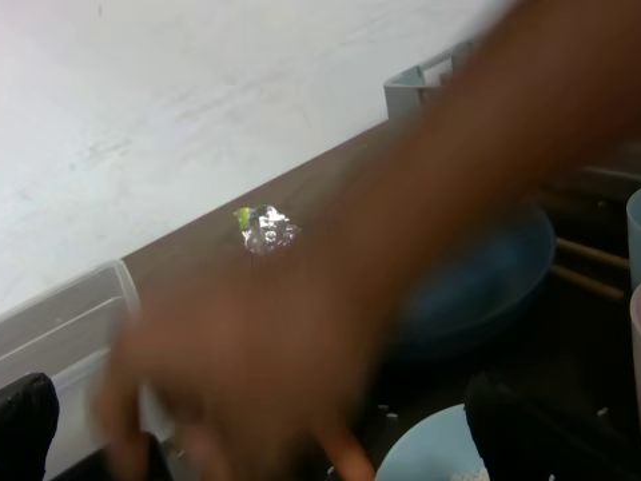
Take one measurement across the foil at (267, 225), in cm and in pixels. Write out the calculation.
Physical size ~ 5.3 cm
Edge pixels: (243, 234), (288, 219)
Apparent size = sqrt((288 - 243)**2 + (234 - 219)**2) = 47 px
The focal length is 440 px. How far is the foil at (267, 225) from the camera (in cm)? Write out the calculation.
Distance = focal length * physical size / apparent size = 440 * 5.3 / 47 = 49.6 cm
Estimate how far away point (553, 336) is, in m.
0.28
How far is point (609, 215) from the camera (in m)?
0.35
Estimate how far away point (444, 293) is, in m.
0.34
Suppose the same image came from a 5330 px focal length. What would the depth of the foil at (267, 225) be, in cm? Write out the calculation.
Distance = focal length * physical size / apparent size = 5330 * 5.3 / 47 = 601.0 cm
